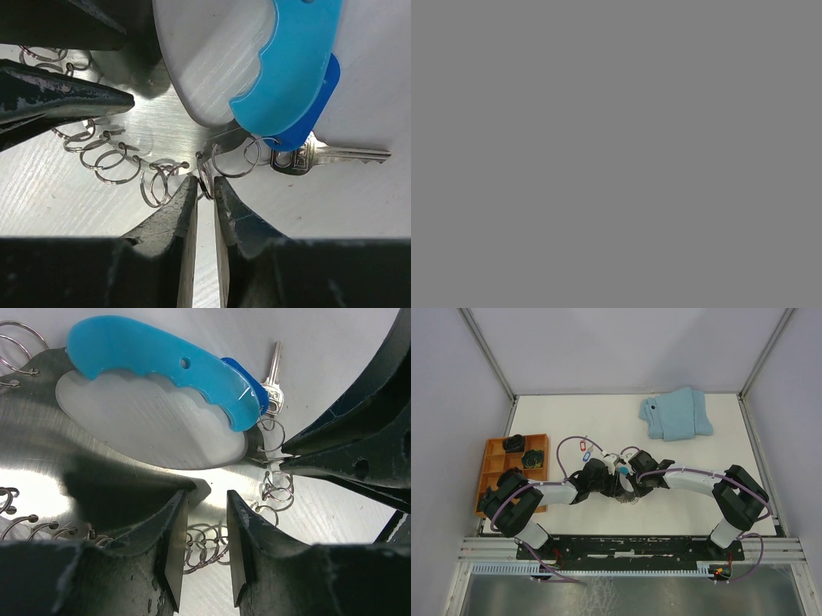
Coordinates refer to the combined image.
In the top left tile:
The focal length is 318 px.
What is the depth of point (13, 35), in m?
0.11
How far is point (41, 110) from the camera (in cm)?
8.4
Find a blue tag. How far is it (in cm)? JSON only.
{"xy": [319, 111], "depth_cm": 13.5}
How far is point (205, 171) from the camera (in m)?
0.16
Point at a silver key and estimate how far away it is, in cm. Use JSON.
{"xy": [339, 156], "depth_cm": 14.7}
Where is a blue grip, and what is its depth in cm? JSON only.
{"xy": [299, 47], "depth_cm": 12.3}
